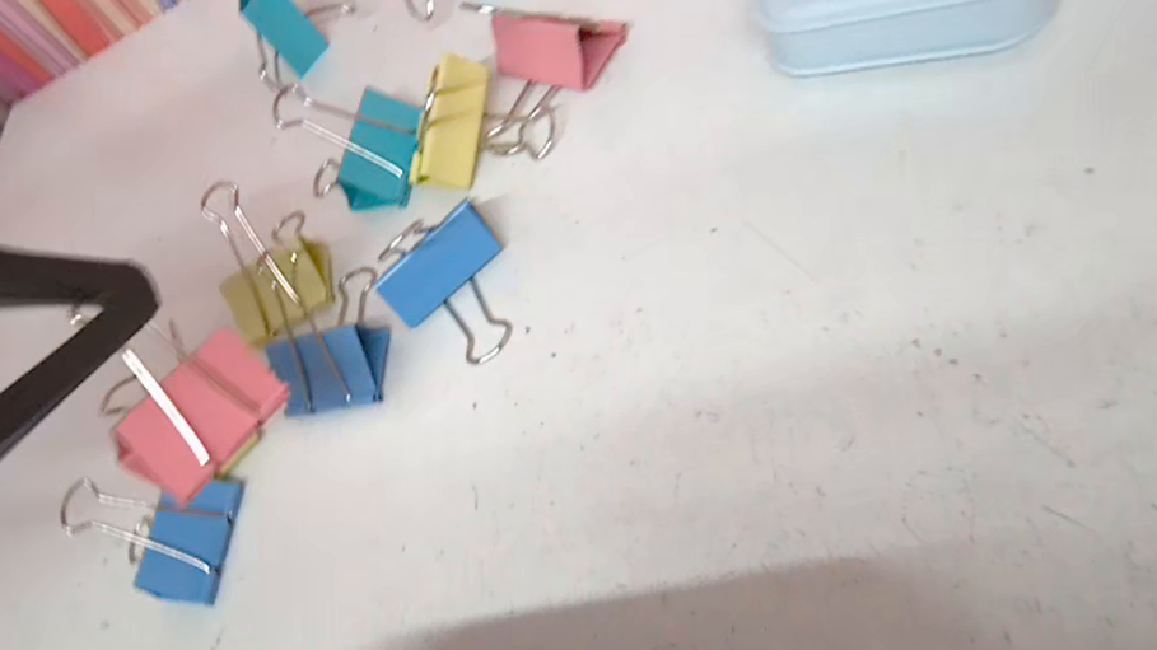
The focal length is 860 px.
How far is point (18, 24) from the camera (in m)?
0.71
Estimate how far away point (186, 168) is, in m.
0.54
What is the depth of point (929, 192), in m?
0.28
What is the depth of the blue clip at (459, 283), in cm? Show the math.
True span ≈ 5.0 cm
Edges: (410, 326), (501, 247)
Span in pixels = √((501 − 410)² + (326 − 247)²) = 121 px
Distance from the camera = focal length × true span / span in pixels = 860 × 5.0 / 121 = 35.5 cm
